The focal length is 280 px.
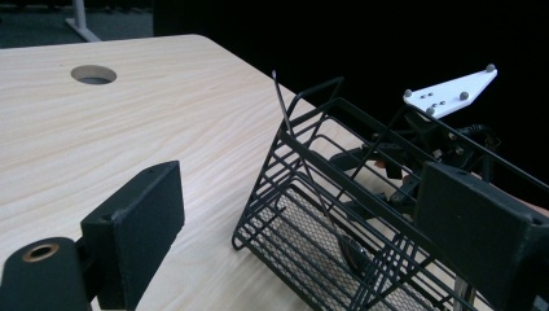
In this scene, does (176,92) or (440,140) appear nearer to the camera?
(440,140)

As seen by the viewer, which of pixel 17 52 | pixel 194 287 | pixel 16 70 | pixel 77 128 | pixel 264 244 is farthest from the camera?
pixel 17 52

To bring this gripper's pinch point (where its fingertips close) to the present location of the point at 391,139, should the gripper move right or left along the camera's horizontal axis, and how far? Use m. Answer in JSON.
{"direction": "right", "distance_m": 0.073}

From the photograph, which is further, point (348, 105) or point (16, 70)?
point (16, 70)

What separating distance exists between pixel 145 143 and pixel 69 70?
15.9cm

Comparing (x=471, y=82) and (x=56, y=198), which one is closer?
(x=56, y=198)

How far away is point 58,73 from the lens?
1.100ft

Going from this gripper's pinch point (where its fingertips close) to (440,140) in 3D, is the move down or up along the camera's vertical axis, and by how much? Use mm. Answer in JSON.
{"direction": "up", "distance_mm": 22}

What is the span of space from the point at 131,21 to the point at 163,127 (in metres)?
2.248

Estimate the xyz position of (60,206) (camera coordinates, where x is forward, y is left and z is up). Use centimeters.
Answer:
(21.6, 16.6, -3.9)

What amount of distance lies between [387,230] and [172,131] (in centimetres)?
26.3

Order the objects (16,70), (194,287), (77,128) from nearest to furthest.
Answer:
1. (194,287)
2. (77,128)
3. (16,70)

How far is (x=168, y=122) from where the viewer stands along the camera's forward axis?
329mm

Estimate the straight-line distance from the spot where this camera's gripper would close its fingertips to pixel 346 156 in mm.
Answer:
225

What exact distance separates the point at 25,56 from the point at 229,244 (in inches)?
13.57

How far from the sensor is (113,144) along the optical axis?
0.915ft

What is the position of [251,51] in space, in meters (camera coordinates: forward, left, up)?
(1.488, 0.120, 0.554)

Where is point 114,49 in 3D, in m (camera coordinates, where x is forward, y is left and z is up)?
(0.414, 0.237, 0.157)

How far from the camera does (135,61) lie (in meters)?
0.407

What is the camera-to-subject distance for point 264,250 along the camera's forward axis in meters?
0.236

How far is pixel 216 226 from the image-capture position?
24.6 centimetres

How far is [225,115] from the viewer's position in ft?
1.230

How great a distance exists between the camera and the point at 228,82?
1.459 feet

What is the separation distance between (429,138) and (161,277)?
0.259m

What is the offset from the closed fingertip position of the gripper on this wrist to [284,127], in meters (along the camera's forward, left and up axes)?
(0.039, 0.004, 0.023)

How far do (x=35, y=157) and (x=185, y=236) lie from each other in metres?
0.150

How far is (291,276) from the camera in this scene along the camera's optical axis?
226mm
